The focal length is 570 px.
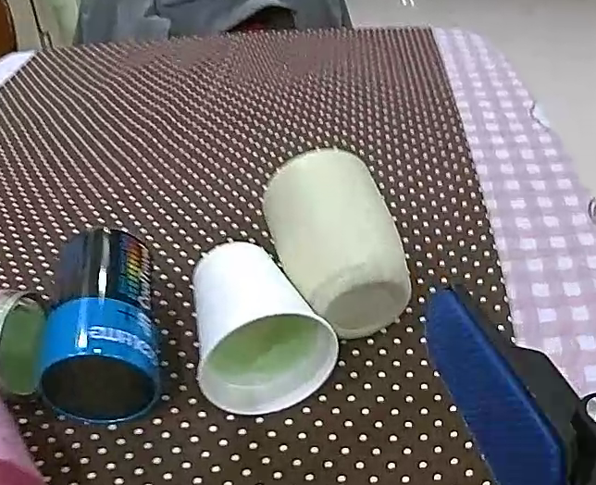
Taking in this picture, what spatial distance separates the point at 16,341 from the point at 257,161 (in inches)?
10.99

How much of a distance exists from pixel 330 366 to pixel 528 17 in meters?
2.94

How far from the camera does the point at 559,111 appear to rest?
76.97 inches

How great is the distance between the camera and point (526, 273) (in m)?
0.38

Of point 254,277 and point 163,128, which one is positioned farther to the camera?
point 163,128

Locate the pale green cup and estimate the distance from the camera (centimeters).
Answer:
(334,243), 32.3 centimeters

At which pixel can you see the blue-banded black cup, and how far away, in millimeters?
[102, 331], 281 millimeters

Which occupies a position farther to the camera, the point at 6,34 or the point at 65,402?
the point at 6,34

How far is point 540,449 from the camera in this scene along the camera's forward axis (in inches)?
3.08

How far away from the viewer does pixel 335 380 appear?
327 mm

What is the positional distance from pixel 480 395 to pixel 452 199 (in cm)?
36.2

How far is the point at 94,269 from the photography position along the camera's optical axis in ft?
1.03

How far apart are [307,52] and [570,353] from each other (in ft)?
1.67

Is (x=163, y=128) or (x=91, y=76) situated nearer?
(x=163, y=128)

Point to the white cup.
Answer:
(260, 331)

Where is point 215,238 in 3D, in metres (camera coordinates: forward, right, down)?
(0.431, -0.062, -0.003)

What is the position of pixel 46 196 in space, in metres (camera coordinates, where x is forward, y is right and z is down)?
(0.487, -0.228, -0.037)

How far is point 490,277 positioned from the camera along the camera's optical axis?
0.37 metres

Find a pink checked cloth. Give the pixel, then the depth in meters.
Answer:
(547, 192), 0.440 meters

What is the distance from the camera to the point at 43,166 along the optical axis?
0.53 m

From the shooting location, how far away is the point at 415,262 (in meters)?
0.40
